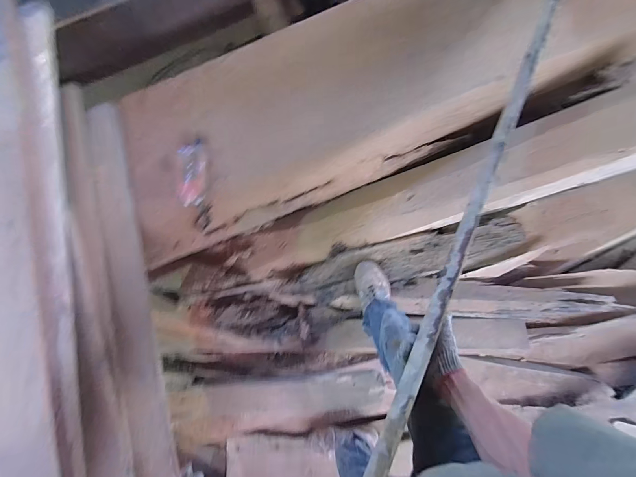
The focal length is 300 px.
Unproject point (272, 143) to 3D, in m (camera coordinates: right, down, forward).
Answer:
(-0.154, -0.324, 1.013)

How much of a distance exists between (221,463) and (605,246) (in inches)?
65.13

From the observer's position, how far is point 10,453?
2.028 ft

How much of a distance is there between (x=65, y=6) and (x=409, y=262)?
1399mm

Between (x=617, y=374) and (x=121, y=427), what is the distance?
5.003 ft

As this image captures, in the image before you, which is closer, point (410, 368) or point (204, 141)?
point (410, 368)

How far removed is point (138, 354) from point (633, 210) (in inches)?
65.23

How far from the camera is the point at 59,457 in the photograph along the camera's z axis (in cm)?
62.9

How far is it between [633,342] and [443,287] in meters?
1.02

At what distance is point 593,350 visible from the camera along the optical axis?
1.02 meters

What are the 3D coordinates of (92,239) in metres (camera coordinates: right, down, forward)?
(-0.600, 0.004, 0.788)

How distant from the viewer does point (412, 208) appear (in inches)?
40.22

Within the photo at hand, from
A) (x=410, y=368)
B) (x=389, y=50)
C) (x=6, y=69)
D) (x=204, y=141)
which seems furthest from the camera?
(x=389, y=50)

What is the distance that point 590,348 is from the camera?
3.362ft

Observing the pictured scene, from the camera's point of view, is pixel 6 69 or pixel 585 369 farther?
pixel 585 369

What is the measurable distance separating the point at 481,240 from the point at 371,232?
39.5 centimetres

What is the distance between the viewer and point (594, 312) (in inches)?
40.01

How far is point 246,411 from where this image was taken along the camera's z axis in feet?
3.79

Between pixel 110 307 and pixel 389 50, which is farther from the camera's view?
pixel 389 50

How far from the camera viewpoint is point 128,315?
812mm

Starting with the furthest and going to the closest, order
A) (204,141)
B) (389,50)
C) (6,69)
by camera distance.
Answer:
(389,50) → (204,141) → (6,69)

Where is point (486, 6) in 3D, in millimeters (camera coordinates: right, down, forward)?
(531, -731, 934)

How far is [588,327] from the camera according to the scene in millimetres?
1028
